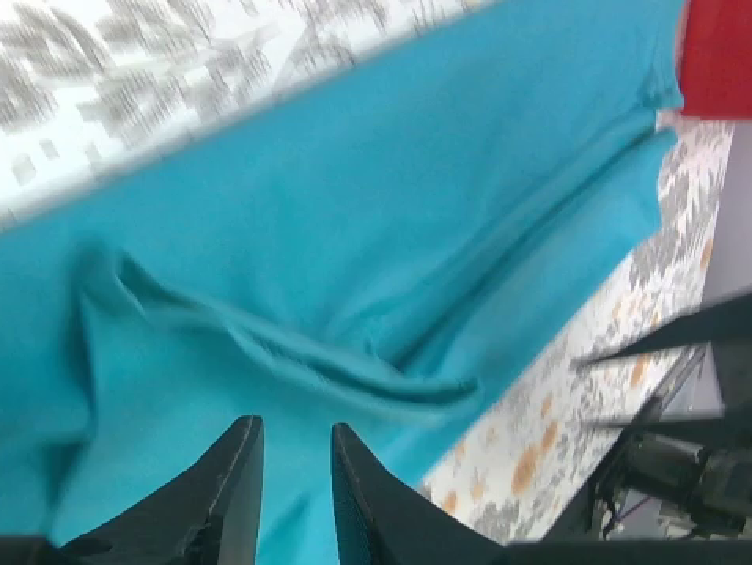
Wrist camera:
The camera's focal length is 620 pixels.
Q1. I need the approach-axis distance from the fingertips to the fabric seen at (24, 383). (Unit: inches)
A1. 0.7 in.

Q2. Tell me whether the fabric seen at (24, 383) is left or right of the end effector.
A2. Left.

